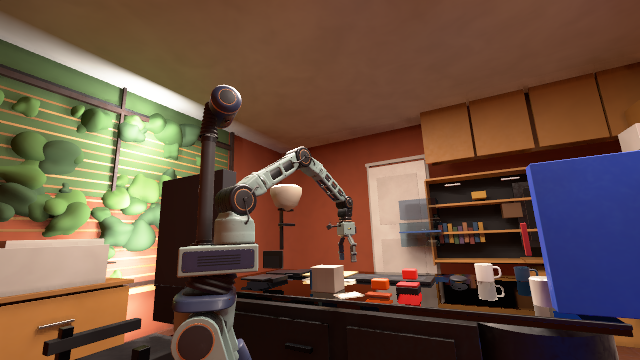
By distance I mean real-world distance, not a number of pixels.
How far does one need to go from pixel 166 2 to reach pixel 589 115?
416.1 cm

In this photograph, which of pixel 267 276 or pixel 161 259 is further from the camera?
pixel 267 276

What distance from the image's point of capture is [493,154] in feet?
11.297

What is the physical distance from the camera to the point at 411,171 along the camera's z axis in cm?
389.4

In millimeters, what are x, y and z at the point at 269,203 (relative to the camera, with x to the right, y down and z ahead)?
(-912, 425, 4927)

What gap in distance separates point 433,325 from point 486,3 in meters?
2.253

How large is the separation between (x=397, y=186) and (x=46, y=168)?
3.813 meters

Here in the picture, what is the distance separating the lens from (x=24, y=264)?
1.712 meters

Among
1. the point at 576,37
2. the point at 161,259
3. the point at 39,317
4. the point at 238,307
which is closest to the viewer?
the point at 161,259

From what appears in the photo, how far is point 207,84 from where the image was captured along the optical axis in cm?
294.6

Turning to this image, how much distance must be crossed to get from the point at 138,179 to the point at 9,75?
1.241 metres

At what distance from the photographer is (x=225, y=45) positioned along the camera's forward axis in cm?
236.4

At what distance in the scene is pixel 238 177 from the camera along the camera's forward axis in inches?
170.56

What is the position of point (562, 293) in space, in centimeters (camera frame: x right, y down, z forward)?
(78.7, 36.8, 88.5)

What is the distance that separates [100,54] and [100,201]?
135.5cm

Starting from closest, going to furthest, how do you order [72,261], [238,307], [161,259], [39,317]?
[161,259]
[238,307]
[39,317]
[72,261]

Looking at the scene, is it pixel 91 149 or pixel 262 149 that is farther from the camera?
pixel 262 149

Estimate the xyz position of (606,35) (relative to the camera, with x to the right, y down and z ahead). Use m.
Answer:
(2.538, -1.280, 2.416)

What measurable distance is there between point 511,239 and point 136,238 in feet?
13.697

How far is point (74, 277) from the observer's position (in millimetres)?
1916

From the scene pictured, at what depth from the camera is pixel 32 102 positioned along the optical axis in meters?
2.268

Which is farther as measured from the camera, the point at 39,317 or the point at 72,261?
the point at 72,261

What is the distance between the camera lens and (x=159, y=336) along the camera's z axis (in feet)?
4.674
